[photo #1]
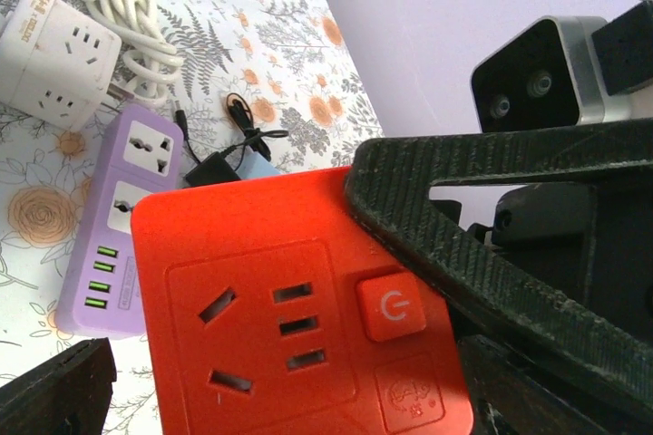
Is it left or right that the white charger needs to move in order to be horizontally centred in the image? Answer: right
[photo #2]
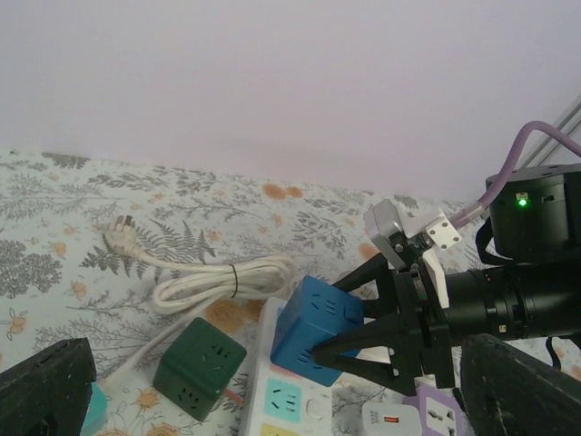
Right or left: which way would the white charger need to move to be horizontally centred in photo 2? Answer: left
